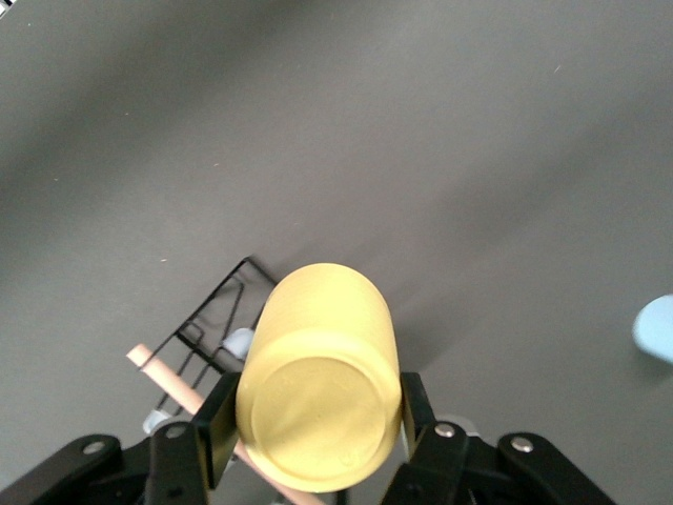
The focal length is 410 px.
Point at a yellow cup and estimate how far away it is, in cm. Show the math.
Pixel: (319, 397)
Edge pixels: (241, 378), (398, 378)
Apparent size = 398 − 241 = 157 px
True size ≈ 5.2 cm
Depth = focal length × true size ÷ apparent size = 410 × 5.2 ÷ 157 = 13.6 cm
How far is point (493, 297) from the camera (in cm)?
48.7
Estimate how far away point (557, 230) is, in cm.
47.2
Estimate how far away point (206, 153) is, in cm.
45.4
